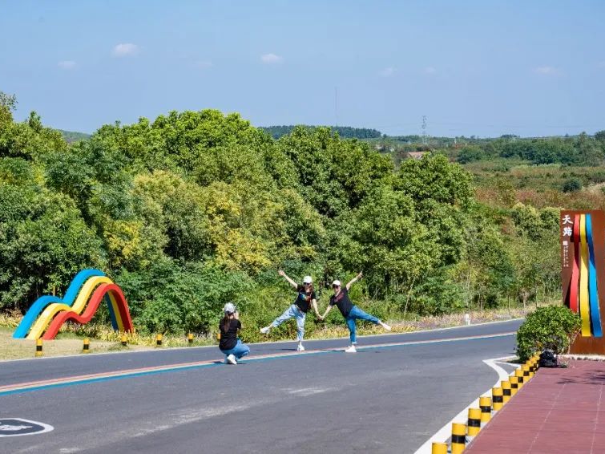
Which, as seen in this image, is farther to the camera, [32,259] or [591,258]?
[32,259]

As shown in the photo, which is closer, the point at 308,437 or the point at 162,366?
the point at 308,437

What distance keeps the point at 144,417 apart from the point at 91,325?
26517 millimetres

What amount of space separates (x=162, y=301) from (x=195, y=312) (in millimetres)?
1485

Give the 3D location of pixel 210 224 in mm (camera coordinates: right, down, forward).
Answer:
(-5022, -109, 52040)

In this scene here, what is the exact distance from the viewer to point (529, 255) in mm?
69452

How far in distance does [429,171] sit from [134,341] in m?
46.0

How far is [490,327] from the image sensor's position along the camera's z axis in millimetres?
48732

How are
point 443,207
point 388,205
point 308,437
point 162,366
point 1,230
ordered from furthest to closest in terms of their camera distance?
point 443,207 → point 388,205 → point 1,230 → point 162,366 → point 308,437

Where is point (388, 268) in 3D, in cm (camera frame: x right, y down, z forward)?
(461, 222, 5133)

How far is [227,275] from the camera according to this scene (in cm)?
4258

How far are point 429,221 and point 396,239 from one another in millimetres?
14516

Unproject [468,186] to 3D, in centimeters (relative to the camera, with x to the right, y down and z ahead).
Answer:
(1289, -315, 7431)

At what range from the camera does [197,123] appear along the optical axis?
79.0 m

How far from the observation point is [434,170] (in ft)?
237

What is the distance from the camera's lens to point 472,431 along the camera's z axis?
1112cm

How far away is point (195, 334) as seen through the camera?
38668 millimetres

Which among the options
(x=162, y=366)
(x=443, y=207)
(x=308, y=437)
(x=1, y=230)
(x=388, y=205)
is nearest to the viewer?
(x=308, y=437)

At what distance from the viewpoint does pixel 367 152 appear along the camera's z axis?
77650 millimetres

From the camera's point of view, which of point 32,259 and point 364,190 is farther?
point 364,190

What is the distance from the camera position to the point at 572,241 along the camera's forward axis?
23547mm

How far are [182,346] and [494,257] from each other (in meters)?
42.0

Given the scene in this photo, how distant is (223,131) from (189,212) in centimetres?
2650
